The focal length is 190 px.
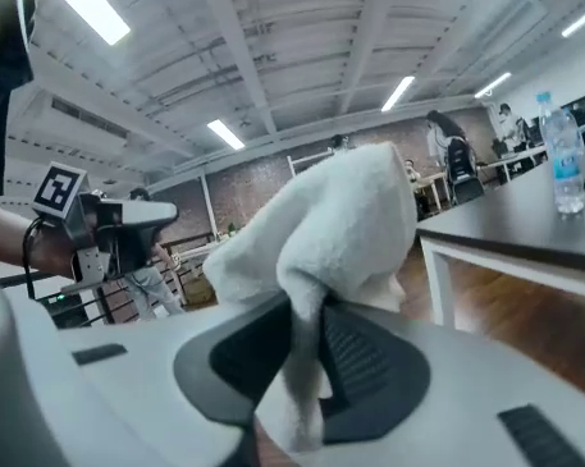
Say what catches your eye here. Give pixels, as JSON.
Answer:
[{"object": "bottle", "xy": [560, 166]}, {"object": "cloth", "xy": [328, 229]}]

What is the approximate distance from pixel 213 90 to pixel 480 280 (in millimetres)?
3818

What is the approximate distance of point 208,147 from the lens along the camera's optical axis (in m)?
4.14

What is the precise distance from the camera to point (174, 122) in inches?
109.22

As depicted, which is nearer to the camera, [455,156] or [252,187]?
[455,156]

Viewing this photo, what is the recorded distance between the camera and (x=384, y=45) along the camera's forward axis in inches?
74.30

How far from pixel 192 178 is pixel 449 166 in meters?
4.96

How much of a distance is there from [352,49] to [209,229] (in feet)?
15.06

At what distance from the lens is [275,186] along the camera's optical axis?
427.7 cm

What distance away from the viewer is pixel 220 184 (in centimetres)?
433.1

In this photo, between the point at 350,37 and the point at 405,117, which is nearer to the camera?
the point at 350,37

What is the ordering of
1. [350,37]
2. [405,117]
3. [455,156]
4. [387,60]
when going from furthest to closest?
[405,117], [387,60], [350,37], [455,156]

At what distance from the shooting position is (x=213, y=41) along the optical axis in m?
1.43

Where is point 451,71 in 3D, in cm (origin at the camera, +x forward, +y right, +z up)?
(249.3, 354.5, 346.0)

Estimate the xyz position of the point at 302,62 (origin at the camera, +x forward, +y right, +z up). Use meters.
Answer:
(2.110, 0.108, 2.455)

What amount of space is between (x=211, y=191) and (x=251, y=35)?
3446 millimetres

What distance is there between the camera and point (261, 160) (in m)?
4.20

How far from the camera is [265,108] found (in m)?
2.67
